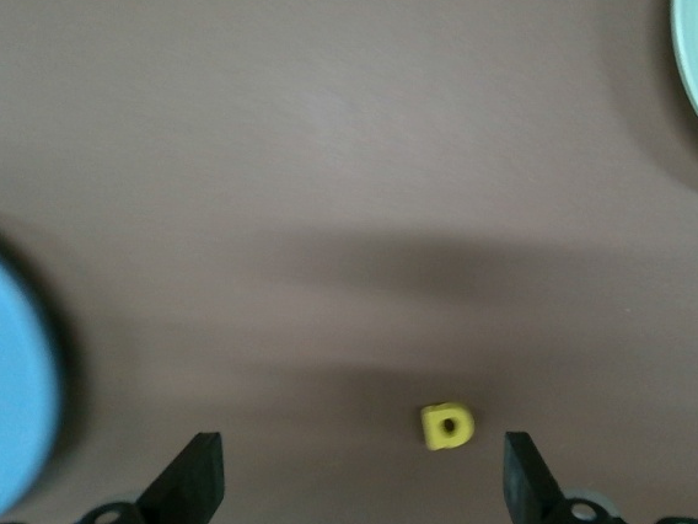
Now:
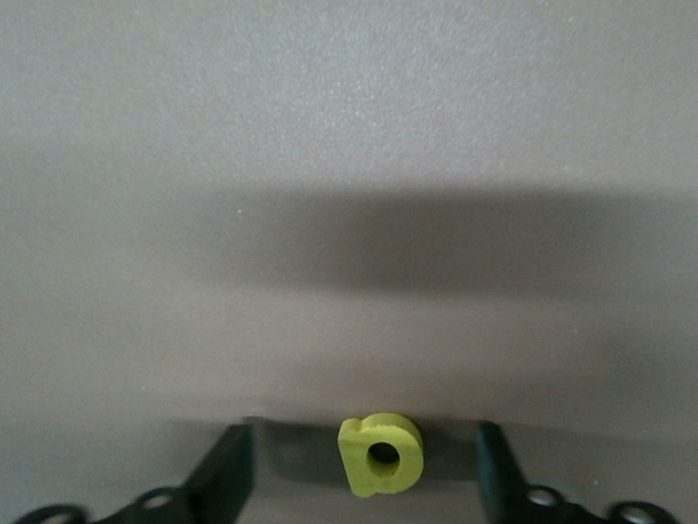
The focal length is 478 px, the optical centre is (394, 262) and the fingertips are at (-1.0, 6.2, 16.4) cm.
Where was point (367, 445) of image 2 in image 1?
[439, 419]
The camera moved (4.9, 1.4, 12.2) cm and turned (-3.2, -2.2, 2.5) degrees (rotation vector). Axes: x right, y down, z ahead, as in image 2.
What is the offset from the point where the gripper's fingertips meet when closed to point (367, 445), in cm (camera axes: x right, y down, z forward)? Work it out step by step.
Same point in image 1: (439, 419)
Lens distortion: small
Without the rotation = (439, 419) rotated by (3.2, 2.2, -2.5) degrees = (463, 388)
Parallax in x = 463 - 367 = 96 px
Pixels from centre = 463 - 394 = 69 px
Depth = (focal length * move right - pixels from centre * move ahead) / parallax = (478 * 4.9 - 69 * 12.2) / 96 = (2342.2 - 841.8) / 96 = 1500.4 / 96 = 15.6 cm
Right of the camera = (x - centre x) * depth / focal length = (367 - 394) * 15.6 / 478 = -0.9 cm
Down from the camera = (y - centre y) * depth / focal length = (445 - 262) * 15.6 / 478 = 6.0 cm
Offset = (right, down, depth) - fingertips = (-0.9, 6.0, 15.6) - (-1.0, 6.2, 16.4) = (0.1, -0.2, -0.8) cm
Would closing now pinch that exact spot? yes
